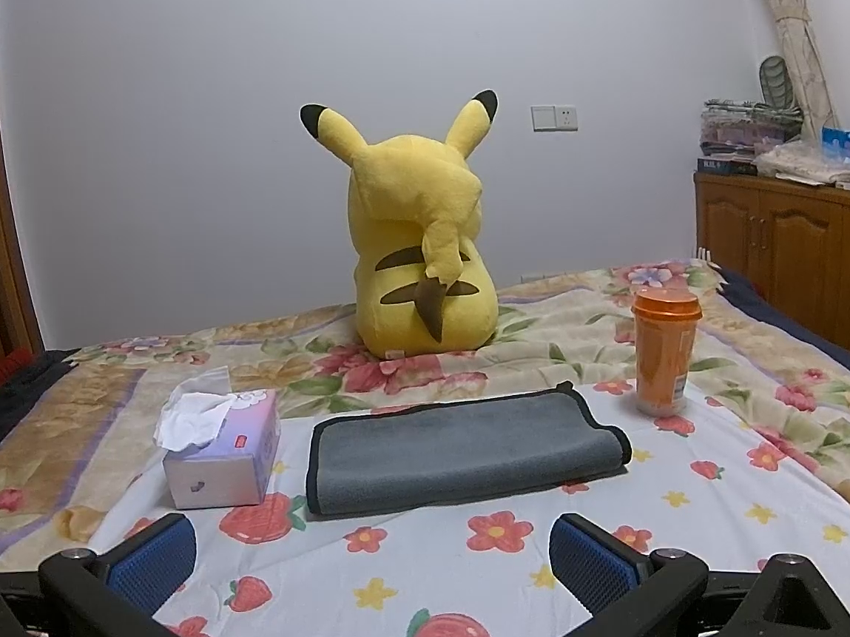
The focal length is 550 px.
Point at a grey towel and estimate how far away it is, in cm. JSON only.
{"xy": [464, 453], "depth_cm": 51.8}
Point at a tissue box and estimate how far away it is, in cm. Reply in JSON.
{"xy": [224, 453], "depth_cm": 48.5}
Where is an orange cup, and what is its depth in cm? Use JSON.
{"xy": [664, 353], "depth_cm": 54.2}
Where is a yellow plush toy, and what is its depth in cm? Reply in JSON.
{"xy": [420, 264], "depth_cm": 83.2}
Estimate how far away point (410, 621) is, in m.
0.348
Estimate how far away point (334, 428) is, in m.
0.613
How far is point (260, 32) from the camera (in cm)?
150.6
